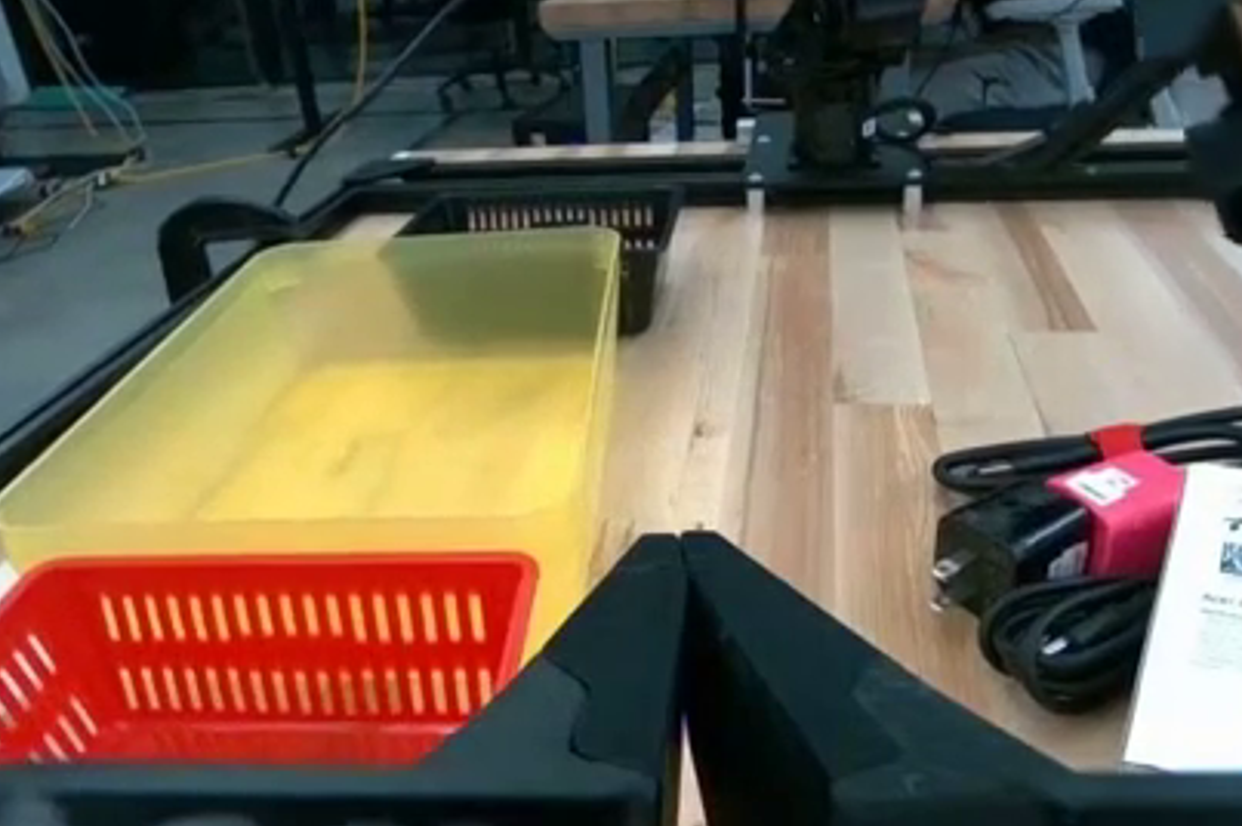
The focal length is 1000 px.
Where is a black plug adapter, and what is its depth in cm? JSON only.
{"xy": [1012, 537], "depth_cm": 30.8}
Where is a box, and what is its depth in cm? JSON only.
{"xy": [368, 411], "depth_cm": 48.7}
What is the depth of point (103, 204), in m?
3.969
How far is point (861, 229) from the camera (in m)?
0.661
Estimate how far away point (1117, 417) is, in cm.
42.8
